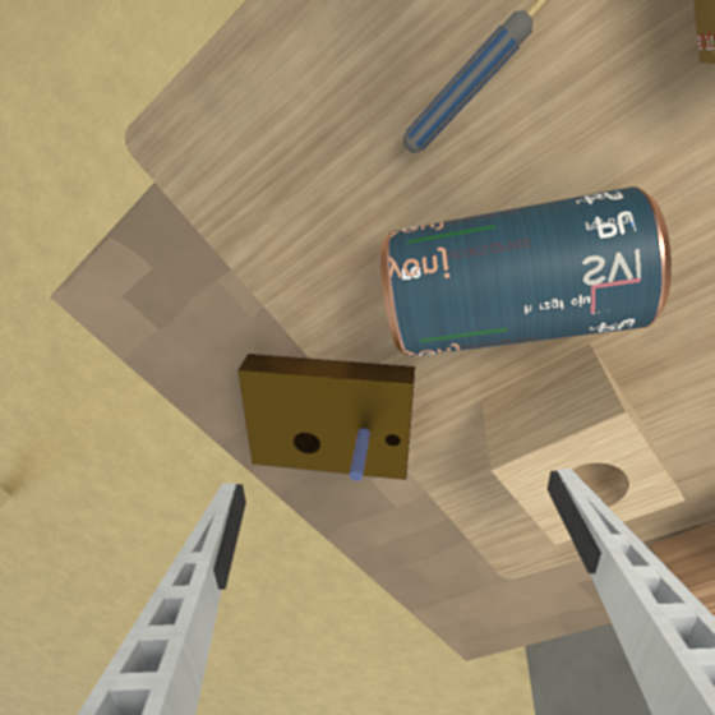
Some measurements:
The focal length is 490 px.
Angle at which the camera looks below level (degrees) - 57°
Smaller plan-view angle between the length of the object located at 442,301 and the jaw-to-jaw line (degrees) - 11°
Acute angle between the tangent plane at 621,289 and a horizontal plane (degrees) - 3°
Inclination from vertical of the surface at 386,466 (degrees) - 90°
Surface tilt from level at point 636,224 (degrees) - 49°
